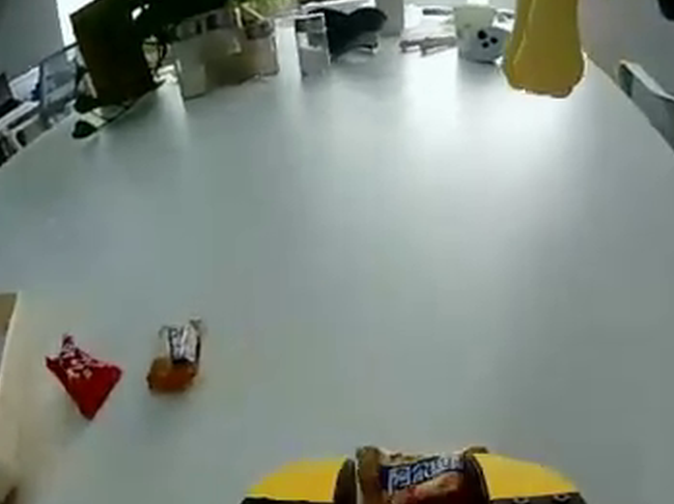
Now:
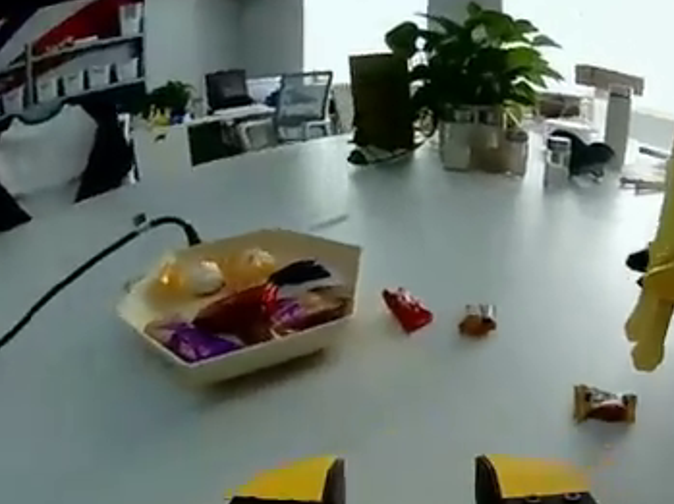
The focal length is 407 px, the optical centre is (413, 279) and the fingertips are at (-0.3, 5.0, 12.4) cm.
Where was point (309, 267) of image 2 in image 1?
out of view
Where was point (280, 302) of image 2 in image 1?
out of view
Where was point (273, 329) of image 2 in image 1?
out of view
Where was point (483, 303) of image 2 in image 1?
[175, 328]
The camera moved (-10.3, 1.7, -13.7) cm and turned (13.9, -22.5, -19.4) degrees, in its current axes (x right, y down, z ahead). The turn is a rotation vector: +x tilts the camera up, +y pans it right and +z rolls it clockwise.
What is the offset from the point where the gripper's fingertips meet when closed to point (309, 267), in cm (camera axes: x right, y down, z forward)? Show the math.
Same point in image 1: out of view, so can't triangulate
Estimated depth ≈ 33.8 cm
Right of the camera ≈ -8.8 cm
Down from the camera ≈ -1.0 cm
Offset = (right, down, depth) - fingertips = (-8.8, -1.0, 33.8) - (-0.3, 5.0, 12.4) = (-8.5, -6.0, 21.4) cm
Between the fingers? no
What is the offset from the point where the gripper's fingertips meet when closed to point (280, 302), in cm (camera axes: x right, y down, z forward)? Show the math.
Same point in image 1: out of view, so can't triangulate
Estimated depth ≈ 29.1 cm
Right of the camera ≈ -9.9 cm
Down from the camera ≈ 1.7 cm
Offset = (right, down, depth) - fingertips = (-9.9, 1.7, 29.1) - (-0.3, 5.0, 12.4) = (-9.6, -3.3, 16.7) cm
Between the fingers? no
